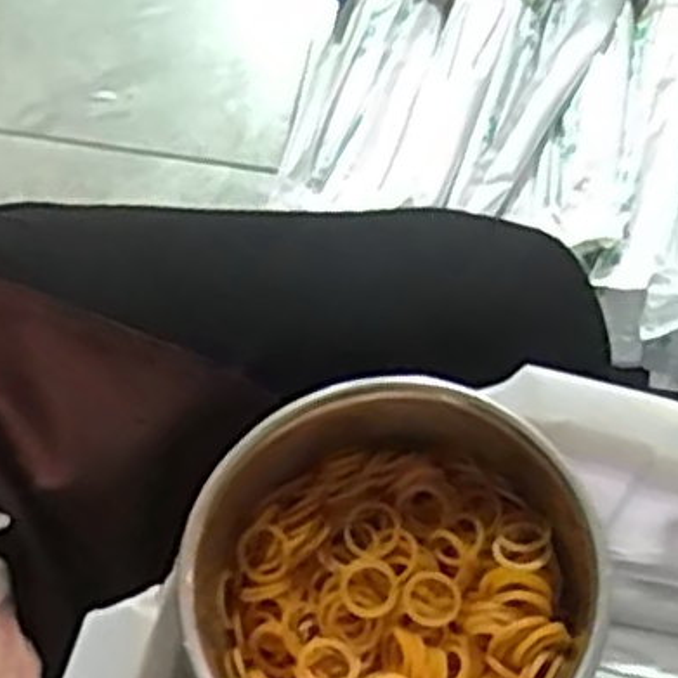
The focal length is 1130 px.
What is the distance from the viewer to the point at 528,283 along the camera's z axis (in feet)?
1.445

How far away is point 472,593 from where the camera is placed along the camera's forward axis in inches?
15.32

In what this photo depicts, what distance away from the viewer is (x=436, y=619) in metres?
0.383

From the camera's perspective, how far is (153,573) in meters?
0.368

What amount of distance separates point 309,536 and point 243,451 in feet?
0.134

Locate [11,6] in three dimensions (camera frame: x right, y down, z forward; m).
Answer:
(-0.289, -0.293, 1.016)

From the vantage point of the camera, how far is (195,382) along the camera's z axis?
15.00 inches

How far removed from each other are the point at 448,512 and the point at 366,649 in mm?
55

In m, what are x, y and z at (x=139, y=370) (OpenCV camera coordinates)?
(-0.066, 0.011, 0.380)

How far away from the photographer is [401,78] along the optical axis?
25.25 inches

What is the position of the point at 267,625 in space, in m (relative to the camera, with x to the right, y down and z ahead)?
(-0.024, 0.098, 0.387)

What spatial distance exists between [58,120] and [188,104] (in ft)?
0.349

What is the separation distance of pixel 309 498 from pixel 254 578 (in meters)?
0.033

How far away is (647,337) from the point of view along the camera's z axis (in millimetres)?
548

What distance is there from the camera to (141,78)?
97.0cm

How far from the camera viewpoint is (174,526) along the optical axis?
14.68 inches

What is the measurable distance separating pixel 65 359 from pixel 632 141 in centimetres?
36.1
